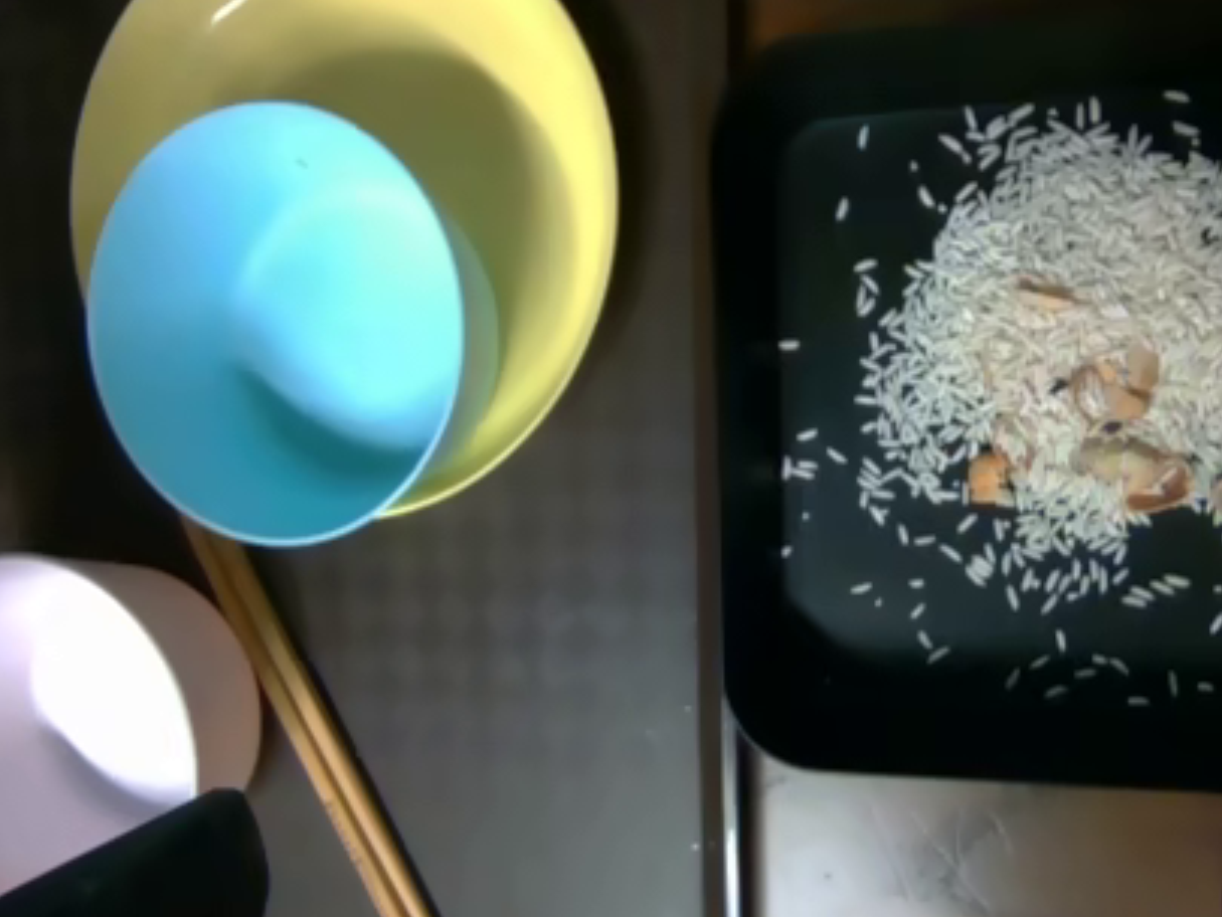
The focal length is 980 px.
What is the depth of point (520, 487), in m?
0.31
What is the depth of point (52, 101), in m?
0.33
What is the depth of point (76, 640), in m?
0.34
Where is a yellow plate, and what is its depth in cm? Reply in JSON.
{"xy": [517, 167], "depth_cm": 29.1}
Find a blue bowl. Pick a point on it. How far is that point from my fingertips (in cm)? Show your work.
Where the fingertips would meet: at (731, 883), depth ≈ 9.5 cm
Blue bowl: at (276, 321), depth ≈ 30.8 cm
Forward = object depth - fingertip depth = 30.8 - 9.5 = 21.3 cm
Right of the fingertips ≈ -14.4 cm
Down from the fingertips ≈ -9.9 cm
Total distance = √(forward² + right² + down²) = √(21.3² + (-14.4)² + (-9.9)²) = 27.6 cm
